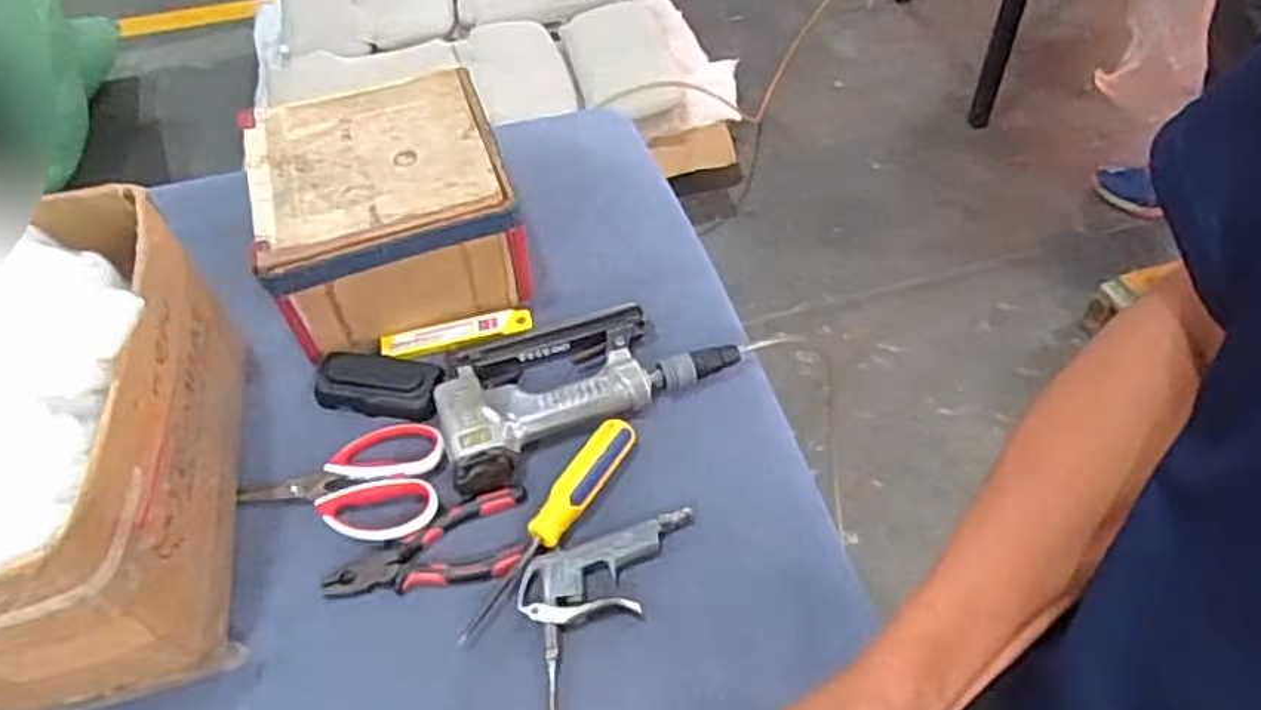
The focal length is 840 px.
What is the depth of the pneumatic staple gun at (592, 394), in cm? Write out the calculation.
Edge pixels: (455, 488), (735, 345)
Actual size across the line of sight ~ 26.8 cm
Size in the image = sqrt((735 - 455)**2 + (488 - 345)**2) = 314 px
Depth = focal length * actual size / size in the image = 840 * 26.8 / 314 = 71.7 cm
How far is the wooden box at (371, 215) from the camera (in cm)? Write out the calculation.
Edge pixels: (252, 256), (517, 198)
Actual size across the line of sight ~ 25.3 cm
Size in the image = sqrt((517 - 252)**2 + (256 - 198)**2) = 271 px
Depth = focal length * actual size / size in the image = 840 * 25.3 / 271 = 78.4 cm
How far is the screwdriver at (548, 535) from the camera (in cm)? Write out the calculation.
Edge pixels: (629, 422), (460, 641)
Actual size across the line of sight ~ 20.7 cm
Size in the image = sqrt((629 - 460)**2 + (641 - 422)**2) = 277 px
Depth = focal length * actual size / size in the image = 840 * 20.7 / 277 = 62.8 cm
